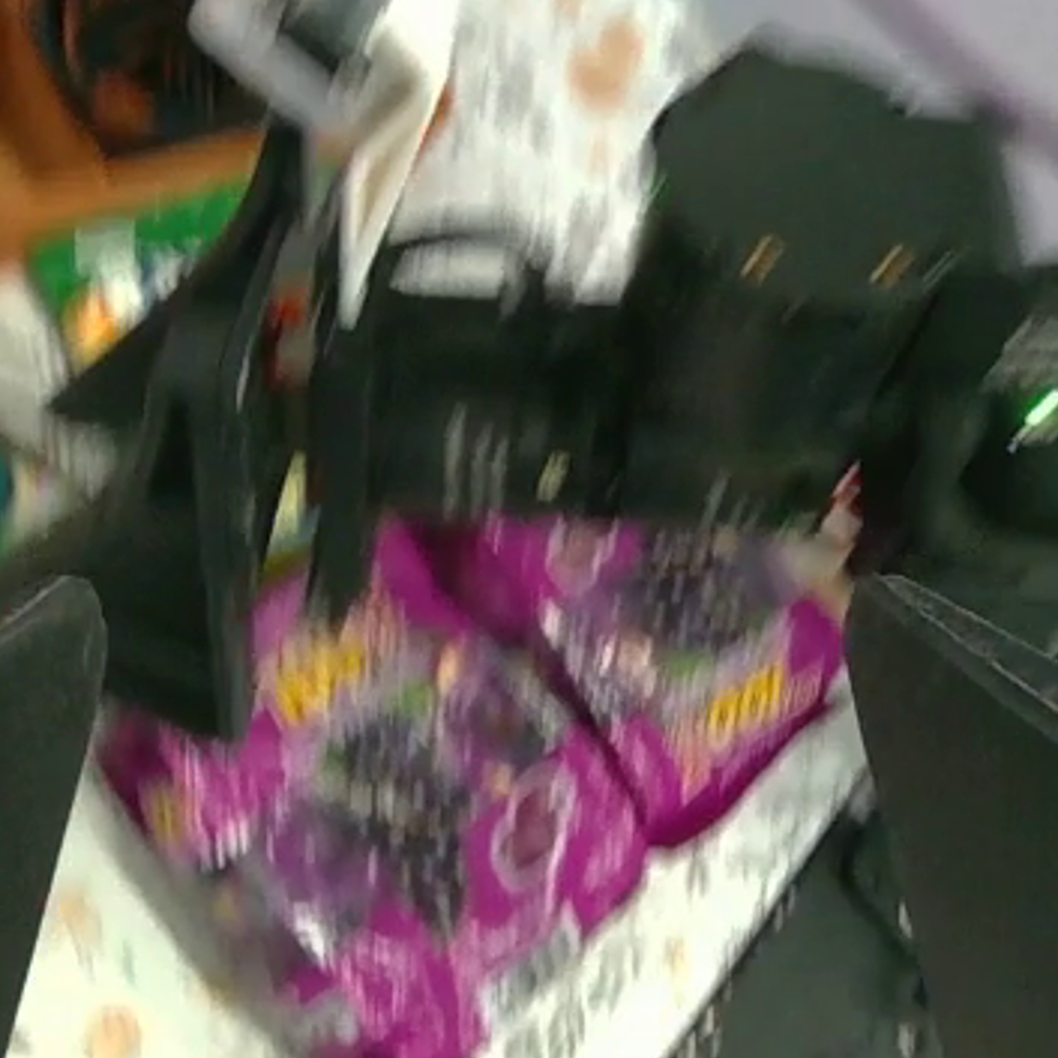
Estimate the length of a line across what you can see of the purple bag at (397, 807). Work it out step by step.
Physical size ≈ 13.4 cm
Endpoints: (241, 942), (542, 684)
Size in pixels = sqrt((542 - 241)^2 + (942 - 684)^2) = 396 px
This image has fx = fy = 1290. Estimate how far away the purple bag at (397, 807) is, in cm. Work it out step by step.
Distance = focal length * physical size / size in pixels = 1290 * 13.4 / 396 = 43.7 cm
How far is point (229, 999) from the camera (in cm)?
42.9
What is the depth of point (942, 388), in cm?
25.8
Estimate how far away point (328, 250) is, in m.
0.259
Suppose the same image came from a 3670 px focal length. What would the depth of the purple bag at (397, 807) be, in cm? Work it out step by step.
Distance = focal length * physical size / size in pixels = 3670 * 13.4 / 396 = 124.2 cm
